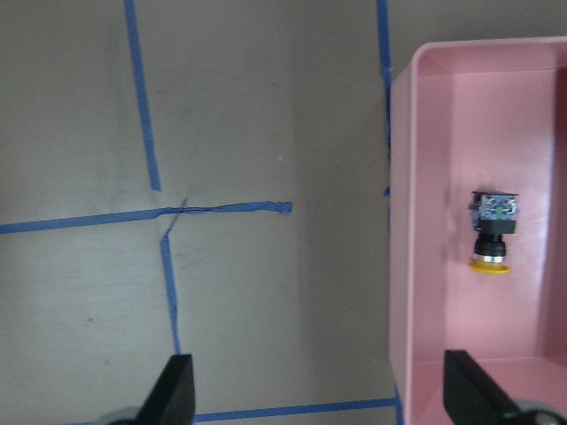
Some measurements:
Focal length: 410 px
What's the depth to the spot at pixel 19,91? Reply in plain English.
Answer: 40.0 cm, roughly.
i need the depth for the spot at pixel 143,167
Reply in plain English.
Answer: I'd say 41.2 cm.
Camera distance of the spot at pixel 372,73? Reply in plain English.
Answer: Looks like 39.1 cm.
